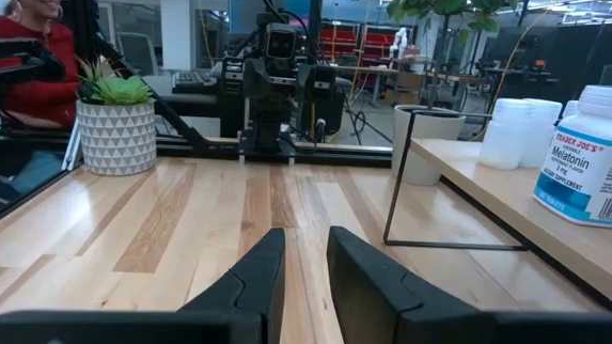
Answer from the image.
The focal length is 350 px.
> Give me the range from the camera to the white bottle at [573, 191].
It's roughly 234mm from the lens.
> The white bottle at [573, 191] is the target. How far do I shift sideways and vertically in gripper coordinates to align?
It's 192mm right and 31mm down in the gripper's frame.
